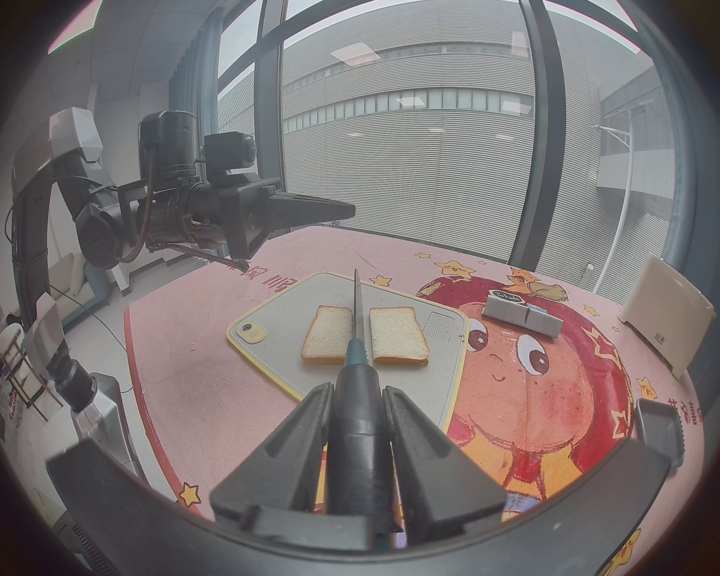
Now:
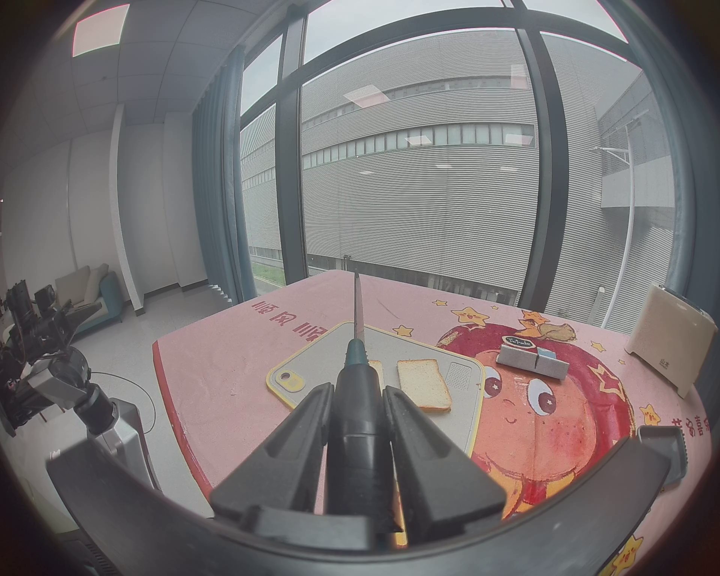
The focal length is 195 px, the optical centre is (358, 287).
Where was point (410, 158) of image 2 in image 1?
[402, 120]
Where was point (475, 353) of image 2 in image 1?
[459, 305]
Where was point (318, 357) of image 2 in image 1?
[285, 307]
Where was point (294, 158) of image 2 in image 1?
[274, 121]
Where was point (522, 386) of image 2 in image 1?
[511, 341]
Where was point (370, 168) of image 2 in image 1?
[359, 129]
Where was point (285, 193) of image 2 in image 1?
[268, 157]
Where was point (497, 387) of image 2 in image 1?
[483, 341]
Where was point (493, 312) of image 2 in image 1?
[480, 267]
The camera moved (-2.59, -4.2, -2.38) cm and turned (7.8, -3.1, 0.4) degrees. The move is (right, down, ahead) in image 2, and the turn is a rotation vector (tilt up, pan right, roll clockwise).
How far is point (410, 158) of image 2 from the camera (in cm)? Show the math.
In image 1: (402, 120)
Lens distortion: too large to triangulate
Depth by eye ≈ 81.3 cm
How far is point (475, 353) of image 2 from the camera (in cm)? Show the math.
In image 1: (459, 305)
Lens distortion: too large to triangulate
Depth by eye ≈ 27.3 cm
